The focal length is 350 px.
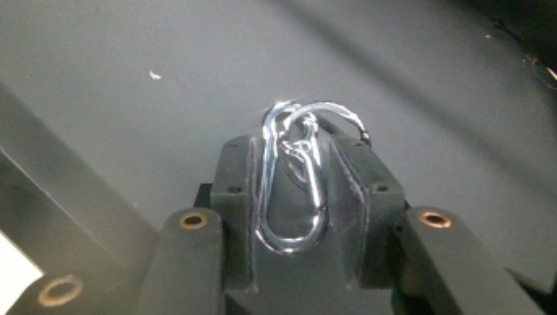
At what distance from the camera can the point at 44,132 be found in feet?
0.393

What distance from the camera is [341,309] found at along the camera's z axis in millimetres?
120

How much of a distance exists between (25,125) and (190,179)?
0.063 metres

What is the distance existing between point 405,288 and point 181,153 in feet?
0.266

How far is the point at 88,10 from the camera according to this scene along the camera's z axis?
12.2 centimetres

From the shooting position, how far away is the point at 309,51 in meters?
0.123

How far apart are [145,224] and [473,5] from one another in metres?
0.138

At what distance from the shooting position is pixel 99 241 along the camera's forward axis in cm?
11.9

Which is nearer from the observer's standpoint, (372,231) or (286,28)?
(372,231)

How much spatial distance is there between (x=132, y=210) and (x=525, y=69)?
145 millimetres

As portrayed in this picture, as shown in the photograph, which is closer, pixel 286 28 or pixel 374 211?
pixel 374 211

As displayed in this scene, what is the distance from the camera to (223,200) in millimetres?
75

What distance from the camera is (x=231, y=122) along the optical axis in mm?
122

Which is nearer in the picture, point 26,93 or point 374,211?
point 374,211

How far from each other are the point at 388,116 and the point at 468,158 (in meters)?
0.031

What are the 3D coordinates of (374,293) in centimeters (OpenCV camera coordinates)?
(3.1, 4.4, 11.7)

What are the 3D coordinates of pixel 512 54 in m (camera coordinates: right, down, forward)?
(0.082, -0.036, 0.125)

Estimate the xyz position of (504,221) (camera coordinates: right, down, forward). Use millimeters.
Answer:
(76, 22, 123)

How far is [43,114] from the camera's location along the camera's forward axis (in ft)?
0.395

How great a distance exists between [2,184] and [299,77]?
0.103 meters

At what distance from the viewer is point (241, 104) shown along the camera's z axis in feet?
0.401
